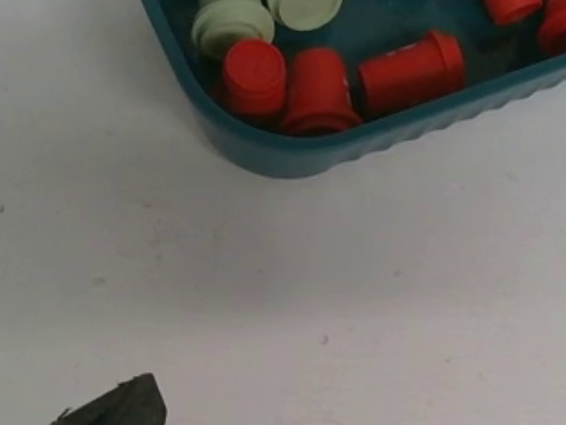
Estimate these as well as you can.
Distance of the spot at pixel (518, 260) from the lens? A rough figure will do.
Approximately 13 in.
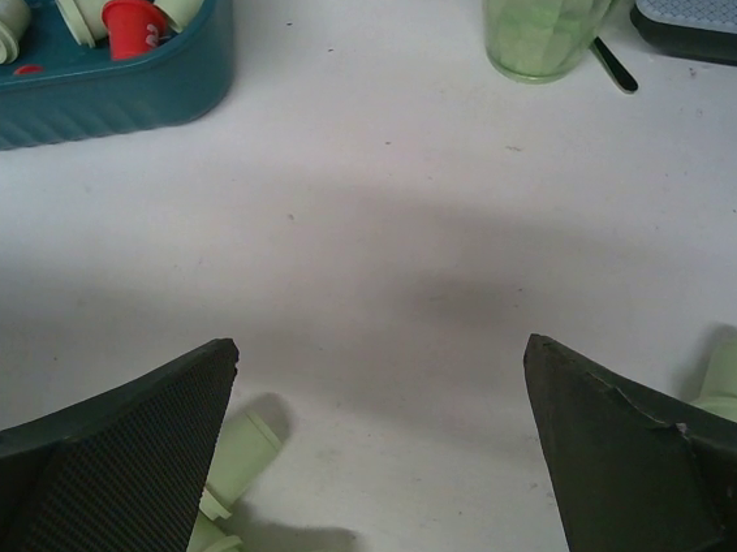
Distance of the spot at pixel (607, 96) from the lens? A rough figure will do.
Approximately 12 in.
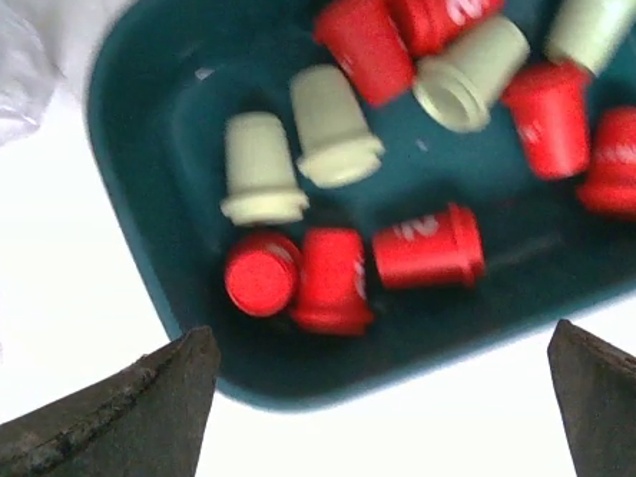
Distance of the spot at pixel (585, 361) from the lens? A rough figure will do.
Approximately 4 in.
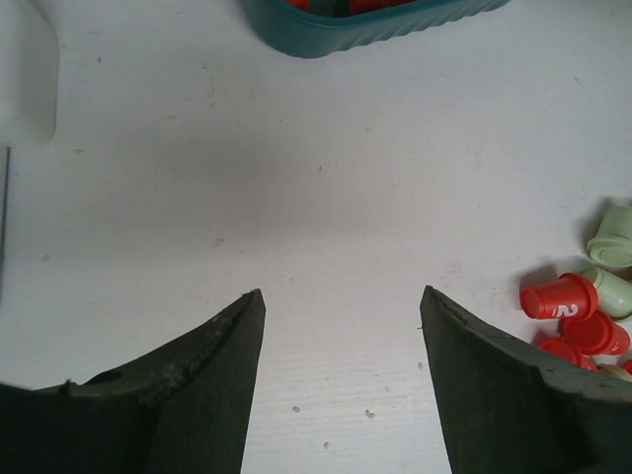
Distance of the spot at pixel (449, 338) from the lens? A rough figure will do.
Approximately 4 in.
